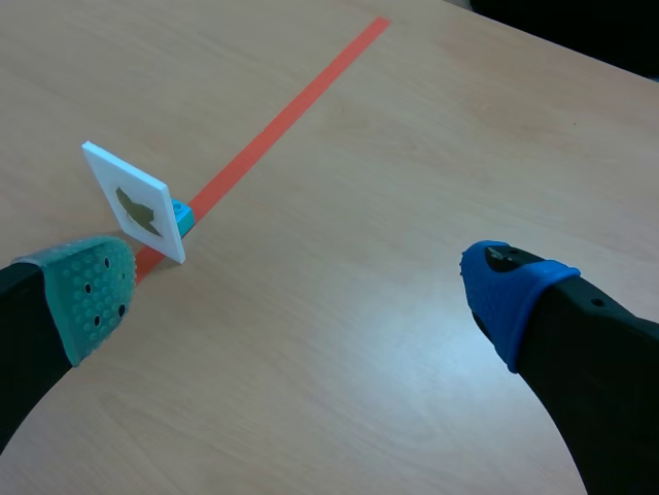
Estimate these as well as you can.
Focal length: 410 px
The segment joining the card at x=135, y=202 and the surface at x=56, y=371 has a length of 22.3cm.
Looking through the camera, the card at x=135, y=202 is about 28.4cm away.
The estimated depth of the surface at x=300, y=317 from the camera is 31.4cm.
The range from the camera to the surface at x=56, y=371 is 8.5cm.
Of the two, the surface at x=335, y=289 and the surface at x=553, y=373, the one nearest the camera is the surface at x=553, y=373.
In terms of distance to the camera, between the surface at x=481, y=79 and the surface at x=88, y=256 the larger belongs to the surface at x=481, y=79.
In this image, the depth of the surface at x=531, y=362 is roughly 8.7cm.
